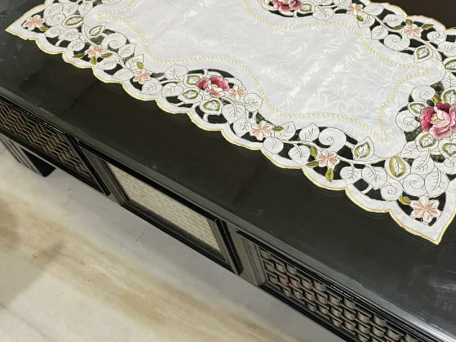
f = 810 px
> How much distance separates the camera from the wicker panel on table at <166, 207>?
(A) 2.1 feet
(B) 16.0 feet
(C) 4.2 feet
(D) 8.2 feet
(C) 4.2 feet
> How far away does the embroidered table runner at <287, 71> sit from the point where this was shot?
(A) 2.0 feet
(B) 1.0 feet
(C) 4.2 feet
(C) 4.2 feet
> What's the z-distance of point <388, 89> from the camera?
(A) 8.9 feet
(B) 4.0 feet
(B) 4.0 feet
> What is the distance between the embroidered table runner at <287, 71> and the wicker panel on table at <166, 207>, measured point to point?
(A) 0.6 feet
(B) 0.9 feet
(B) 0.9 feet
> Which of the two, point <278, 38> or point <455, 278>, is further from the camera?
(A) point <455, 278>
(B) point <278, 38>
(B) point <278, 38>
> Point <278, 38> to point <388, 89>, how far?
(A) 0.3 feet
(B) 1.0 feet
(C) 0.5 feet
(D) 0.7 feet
(D) 0.7 feet
